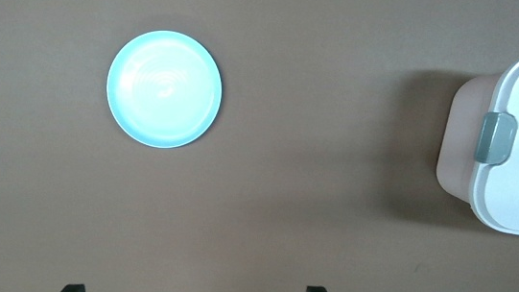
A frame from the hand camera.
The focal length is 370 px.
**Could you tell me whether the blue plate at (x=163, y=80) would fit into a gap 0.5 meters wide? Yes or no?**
Yes.

